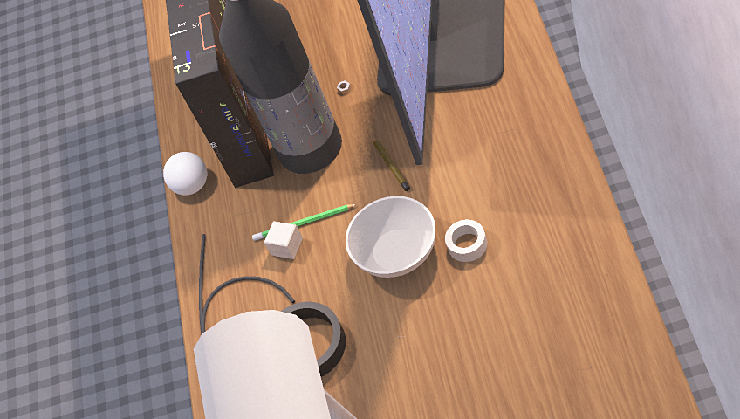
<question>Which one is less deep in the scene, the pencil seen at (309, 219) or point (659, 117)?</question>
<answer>the pencil seen at (309, 219)</answer>
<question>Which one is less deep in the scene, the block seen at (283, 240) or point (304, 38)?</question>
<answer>the block seen at (283, 240)</answer>
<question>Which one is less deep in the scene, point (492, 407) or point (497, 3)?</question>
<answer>point (492, 407)</answer>
